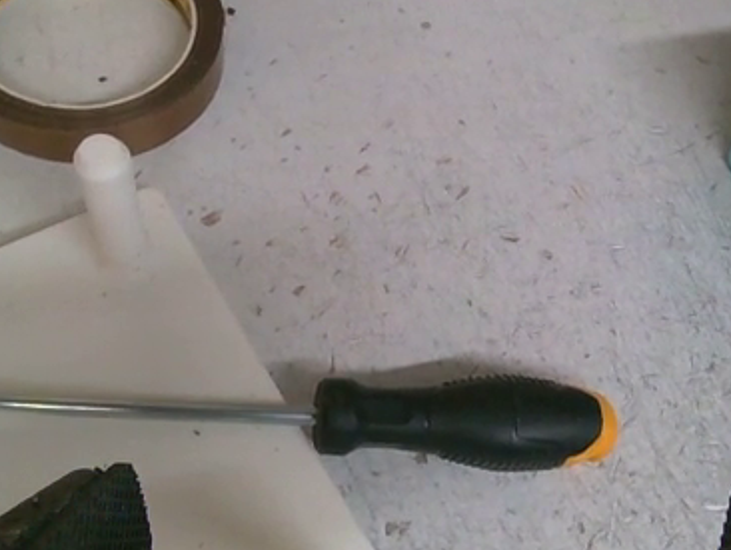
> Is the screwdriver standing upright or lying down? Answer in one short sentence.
The screwdriver is lying down.
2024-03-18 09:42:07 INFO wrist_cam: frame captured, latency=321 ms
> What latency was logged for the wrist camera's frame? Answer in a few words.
321 ms
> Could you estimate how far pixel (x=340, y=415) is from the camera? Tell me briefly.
About 23.0cm.
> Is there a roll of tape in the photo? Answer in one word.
Yes
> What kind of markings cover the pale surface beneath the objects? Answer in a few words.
Dark specks and flecks
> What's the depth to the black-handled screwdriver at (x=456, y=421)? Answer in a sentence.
That's 23.6cm.
